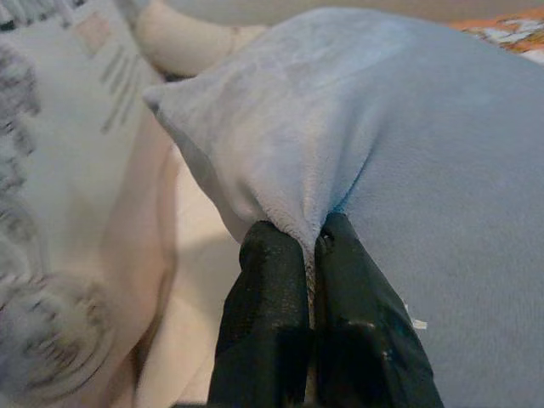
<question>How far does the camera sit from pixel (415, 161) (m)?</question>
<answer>0.12 m.</answer>
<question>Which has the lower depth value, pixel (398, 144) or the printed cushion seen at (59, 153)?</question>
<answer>Pixel (398, 144).</answer>
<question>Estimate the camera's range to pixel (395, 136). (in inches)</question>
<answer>5 in.</answer>
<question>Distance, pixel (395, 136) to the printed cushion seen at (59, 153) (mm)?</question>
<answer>249 mm.</answer>
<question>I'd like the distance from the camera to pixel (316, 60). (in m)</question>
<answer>0.16 m.</answer>
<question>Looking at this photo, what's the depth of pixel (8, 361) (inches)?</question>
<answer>7 in.</answer>
